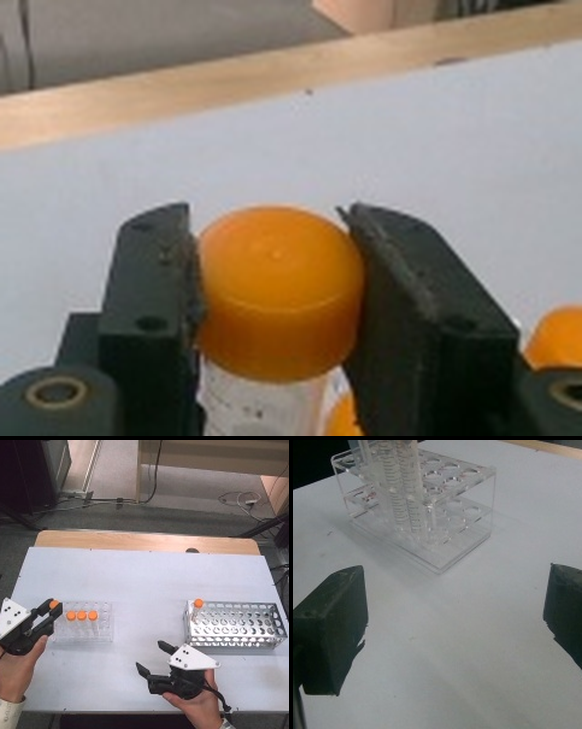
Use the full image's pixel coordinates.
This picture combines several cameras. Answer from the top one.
viewer distance to point 453,99 = 20.2 in
deeper of point 351,263 and point 30,248 = Point 30,248
depth reading for point 9,336 = 12.0 in
proximity winner point 566,143 vs point 96,172 = Point 96,172
distance from point 9,336 to point 30,248 = 2.2 in
